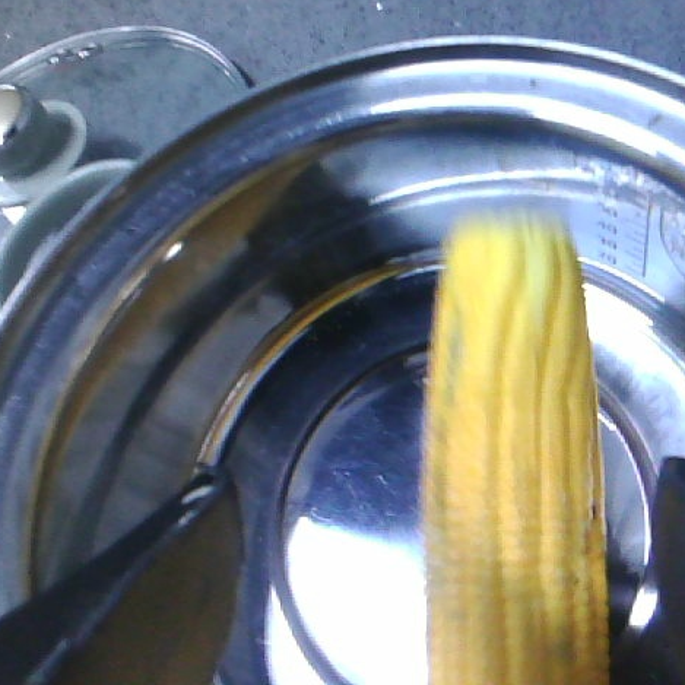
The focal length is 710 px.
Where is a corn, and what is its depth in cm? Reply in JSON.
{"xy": [511, 473], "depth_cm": 15.1}
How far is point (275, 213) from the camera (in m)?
0.23
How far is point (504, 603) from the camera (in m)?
0.14
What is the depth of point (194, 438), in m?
0.23
